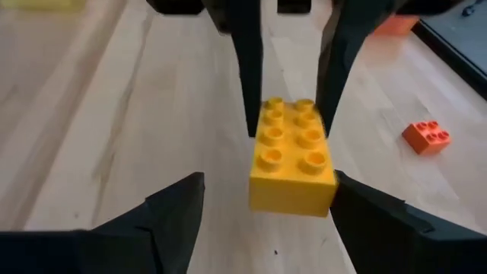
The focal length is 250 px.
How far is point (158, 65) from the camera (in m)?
0.32
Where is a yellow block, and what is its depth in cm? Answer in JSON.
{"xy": [293, 181], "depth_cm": 9.1}
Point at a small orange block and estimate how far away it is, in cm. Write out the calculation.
Location: (427, 138)
Endpoints: (413, 123), (440, 150)
Apparent size = √((440 − 413)² + (150 − 123)²) = 38 px
True size ≈ 4.0 cm
Depth = focal length × true size / apparent size = 250 × 4.0 / 38 = 26.3 cm
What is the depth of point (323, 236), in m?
0.20
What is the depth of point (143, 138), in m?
0.24
